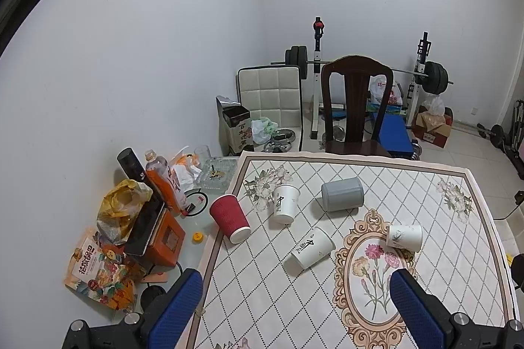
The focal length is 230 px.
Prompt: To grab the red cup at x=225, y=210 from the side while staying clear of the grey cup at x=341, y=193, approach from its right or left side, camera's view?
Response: left

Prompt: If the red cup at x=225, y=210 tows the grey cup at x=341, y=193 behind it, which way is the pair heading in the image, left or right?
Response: left

